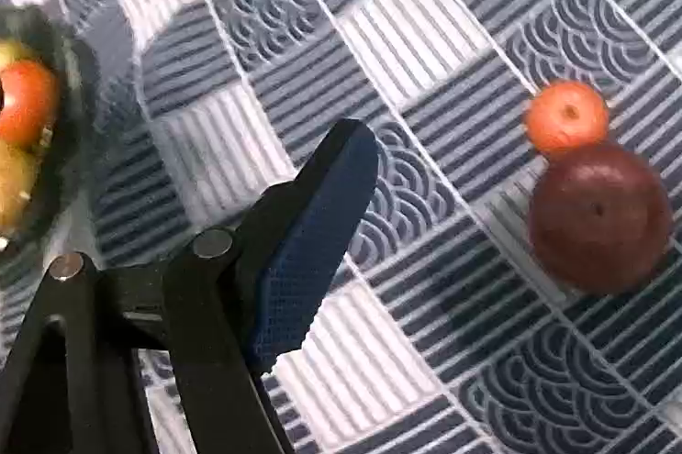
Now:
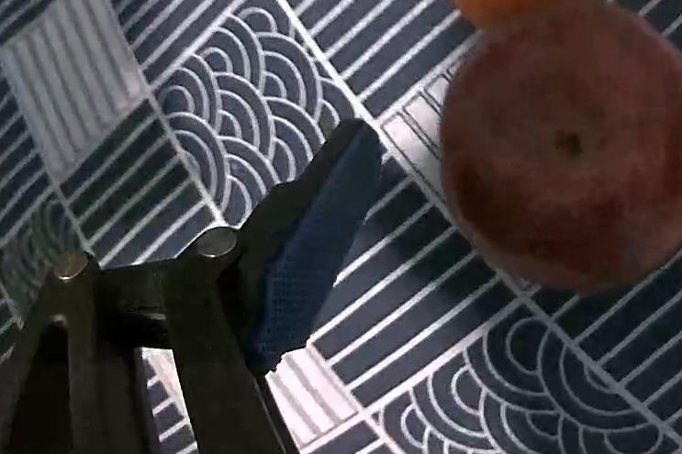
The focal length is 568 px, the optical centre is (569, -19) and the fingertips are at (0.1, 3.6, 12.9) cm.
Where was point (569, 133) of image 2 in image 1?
[598, 204]
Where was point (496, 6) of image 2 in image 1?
[559, 147]
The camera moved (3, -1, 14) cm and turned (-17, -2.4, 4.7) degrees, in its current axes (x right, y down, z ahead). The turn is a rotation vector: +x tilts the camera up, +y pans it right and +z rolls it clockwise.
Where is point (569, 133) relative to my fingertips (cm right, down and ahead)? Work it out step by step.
In image 1: (598, 204)
Lens distortion: too large to triangulate
Estimated depth ≈ 11.9 cm
Right of the camera = (x - centre x) · depth / focal length = (569 - 569) · 11.9 / 568 = 0.0 cm
Down from the camera = (y - centre y) · depth / focal length = (133 - (-19)) · 11.9 / 568 = 3.2 cm
Offset = (right, down, depth) - fingertips = (0.0, 3.2, 11.9) - (0.1, 3.6, 12.9) = (-0.1, -0.4, -1.0) cm
Between the fingers? yes
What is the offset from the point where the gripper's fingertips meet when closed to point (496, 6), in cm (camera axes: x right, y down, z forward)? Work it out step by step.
In image 1: (559, 147)
Lens distortion: small
Without the rotation = (559, 147) rotated by (17, 2.4, -4.7) degrees = (589, -27)
Disparity in x = 589 - 496 = 93 px
Pixels from centre = 589 - 569 = 20 px
Depth = (focal length · move right - pixels from centre · move ahead) / disparity = (568 · 3 - 20 · 14) / 93 = (1704 - 280) / 93 = 1424 / 93 = 15.3 cm
Right of the camera = (x - centre x) · depth / focal length = (496 - 569) · 15.3 / 568 = -2.0 cm
Down from the camera = (y - centre y) · depth / focal length = (6 - (-19)) · 15.3 / 568 = 0.7 cm
Offset = (right, down, depth) - fingertips = (-2.0, 0.7, 15.3) - (0.1, 3.6, 12.9) = (-2.1, -2.9, 2.4) cm
Between the fingers? no
